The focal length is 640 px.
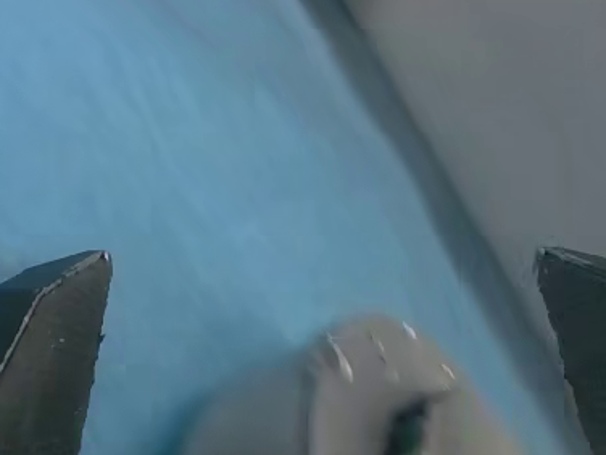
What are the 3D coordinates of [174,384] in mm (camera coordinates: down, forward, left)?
(33, 132, 27)

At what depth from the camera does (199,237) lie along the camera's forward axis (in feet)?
0.538

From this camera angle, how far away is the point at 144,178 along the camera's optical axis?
156 millimetres

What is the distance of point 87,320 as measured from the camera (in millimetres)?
91

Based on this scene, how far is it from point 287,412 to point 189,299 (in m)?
0.053

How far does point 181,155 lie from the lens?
174 millimetres

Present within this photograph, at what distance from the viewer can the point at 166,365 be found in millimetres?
132

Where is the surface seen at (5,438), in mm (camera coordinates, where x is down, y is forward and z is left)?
(22, 64, 31)

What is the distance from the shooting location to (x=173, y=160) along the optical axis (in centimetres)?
17.0

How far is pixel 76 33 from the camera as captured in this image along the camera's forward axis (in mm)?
160

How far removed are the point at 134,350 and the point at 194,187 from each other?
5.9cm

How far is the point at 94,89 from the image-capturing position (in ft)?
0.511

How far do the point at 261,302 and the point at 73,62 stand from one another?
80 mm

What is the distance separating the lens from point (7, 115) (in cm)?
12.8

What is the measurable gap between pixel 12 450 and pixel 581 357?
77 mm

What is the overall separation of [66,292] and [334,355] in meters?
0.048

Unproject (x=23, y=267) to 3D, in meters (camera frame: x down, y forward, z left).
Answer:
(0.007, 0.111, 0.050)
